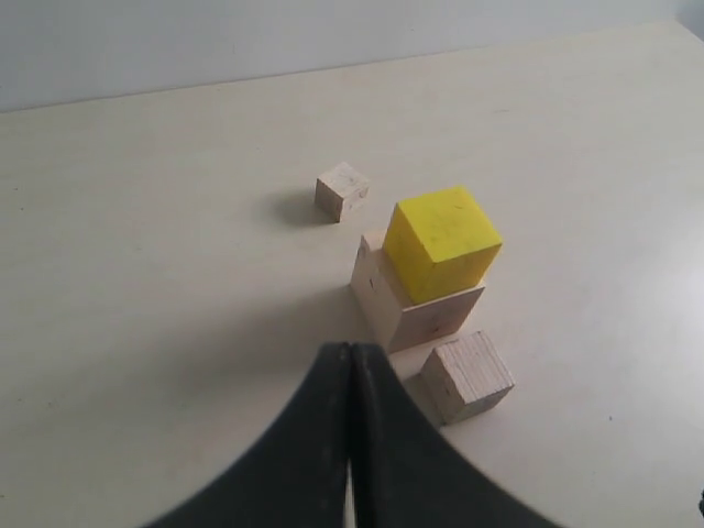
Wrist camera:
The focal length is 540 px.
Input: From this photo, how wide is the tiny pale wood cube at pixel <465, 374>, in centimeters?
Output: I'd put it at 6.5 cm.
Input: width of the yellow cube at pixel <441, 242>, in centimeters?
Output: Close to 8.1 cm.
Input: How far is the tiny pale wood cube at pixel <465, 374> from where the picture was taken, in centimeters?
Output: It's roughly 41.8 cm from the lens.
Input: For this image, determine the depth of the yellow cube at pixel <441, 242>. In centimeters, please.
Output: Around 39.2 cm.
